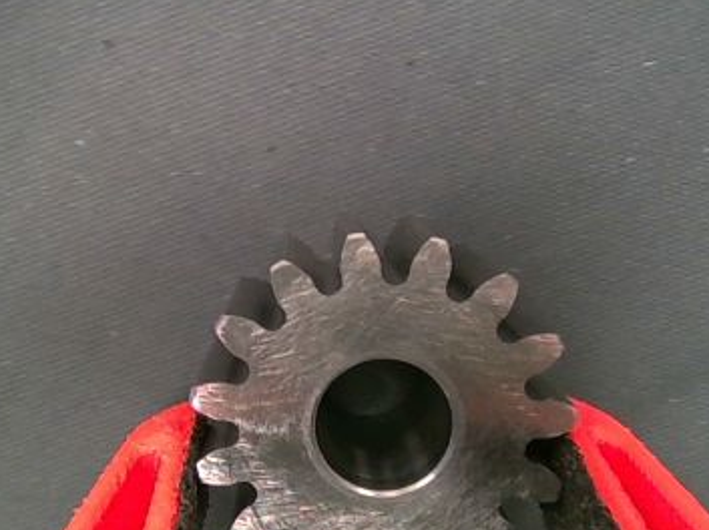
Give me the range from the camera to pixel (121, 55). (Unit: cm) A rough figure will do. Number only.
10

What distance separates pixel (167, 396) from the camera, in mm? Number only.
107

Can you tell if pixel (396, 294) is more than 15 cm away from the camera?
no

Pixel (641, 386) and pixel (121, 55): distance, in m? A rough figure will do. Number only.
0.08

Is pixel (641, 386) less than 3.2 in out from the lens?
no

